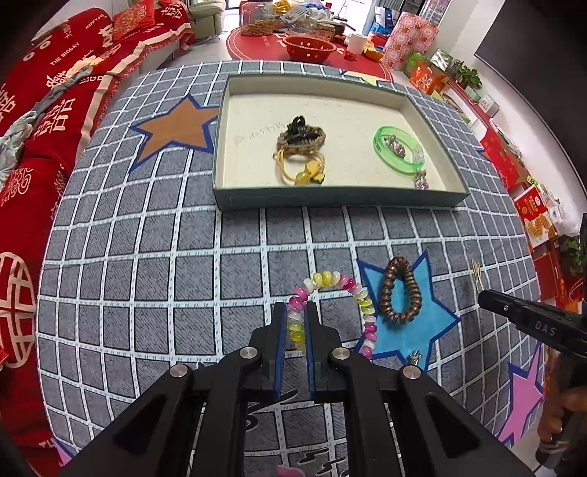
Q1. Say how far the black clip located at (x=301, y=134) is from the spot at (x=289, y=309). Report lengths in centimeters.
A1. 18.0 centimeters

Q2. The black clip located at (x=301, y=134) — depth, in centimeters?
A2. 21.7 centimeters

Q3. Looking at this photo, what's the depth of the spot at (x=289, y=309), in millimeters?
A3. 132 millimeters

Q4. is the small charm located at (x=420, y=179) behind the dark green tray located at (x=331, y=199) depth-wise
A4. Yes

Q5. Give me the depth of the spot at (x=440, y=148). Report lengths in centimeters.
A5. 24.9 centimeters

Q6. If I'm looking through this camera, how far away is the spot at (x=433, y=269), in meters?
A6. 0.205 meters

